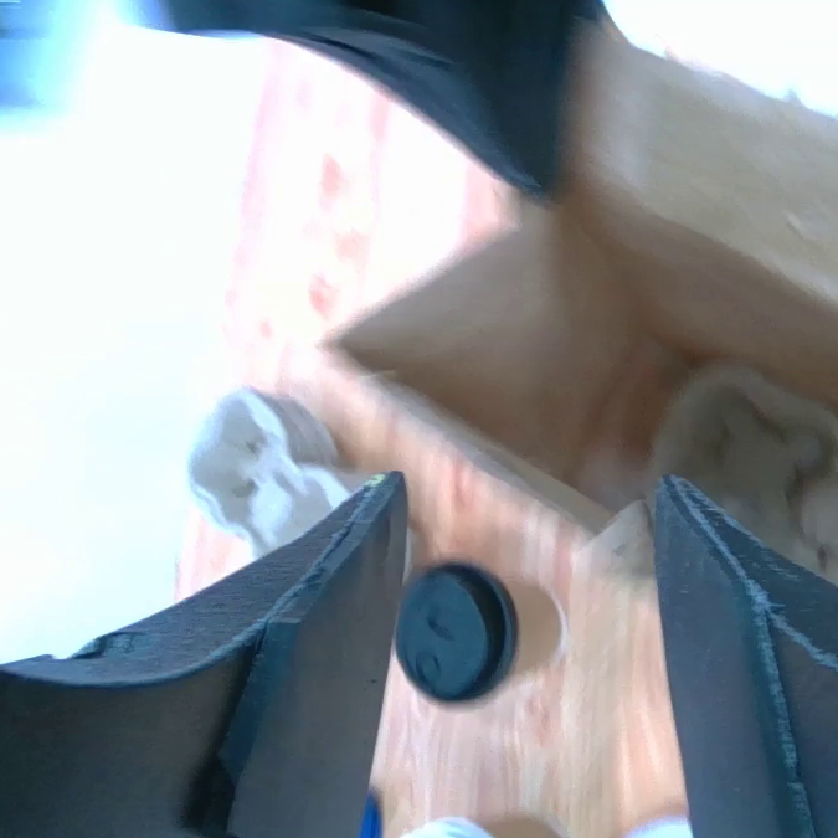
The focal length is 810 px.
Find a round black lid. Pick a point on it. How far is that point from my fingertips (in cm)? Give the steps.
Where the fingertips would meet: at (530, 501), depth ≈ 14.9 cm
Round black lid: at (458, 616), depth ≈ 48.1 cm
Forward = object depth − fingertip depth = 48.1 − 14.9 = 33.2 cm
Right of the fingertips ≈ -4.4 cm
Down from the fingertips ≈ 11.1 cm
Straight-line distance = √(forward² + right² + down²) = √(33.2² + (-4.4)² + 11.1²) = 35.3 cm
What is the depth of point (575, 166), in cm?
24.7
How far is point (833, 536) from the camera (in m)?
0.443
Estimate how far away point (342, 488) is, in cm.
58.1
